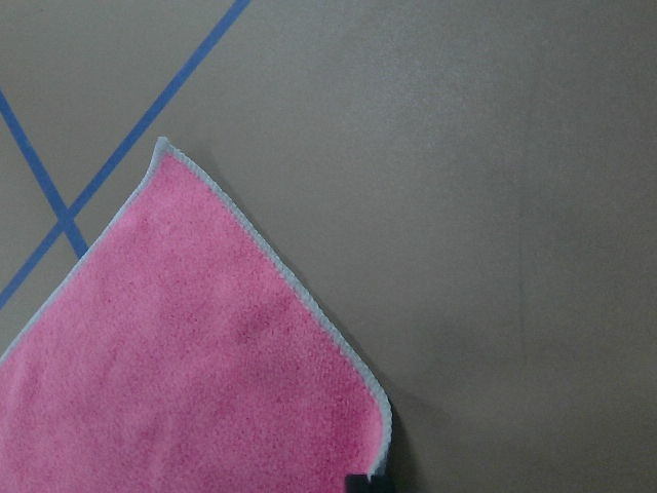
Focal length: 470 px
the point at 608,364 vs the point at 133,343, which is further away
the point at 133,343
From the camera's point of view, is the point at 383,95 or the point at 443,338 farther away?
the point at 383,95
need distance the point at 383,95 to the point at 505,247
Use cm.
9.4 cm
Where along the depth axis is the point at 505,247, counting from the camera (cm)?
18.8 cm
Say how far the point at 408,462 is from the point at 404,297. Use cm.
6.5 cm
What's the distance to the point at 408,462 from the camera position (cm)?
18.5 cm
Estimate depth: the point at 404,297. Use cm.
20.1 cm
